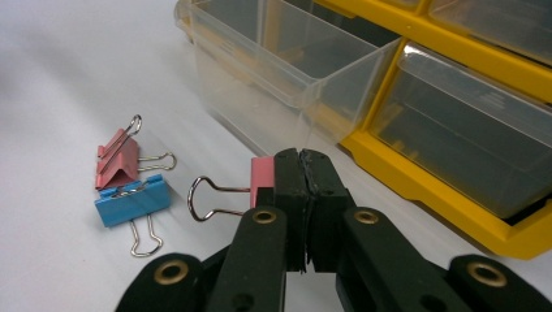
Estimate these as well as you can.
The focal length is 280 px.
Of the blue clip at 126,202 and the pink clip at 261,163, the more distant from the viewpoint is the blue clip.
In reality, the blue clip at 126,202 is 2.3 cm wide.
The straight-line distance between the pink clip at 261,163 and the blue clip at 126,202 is 11.2 cm.
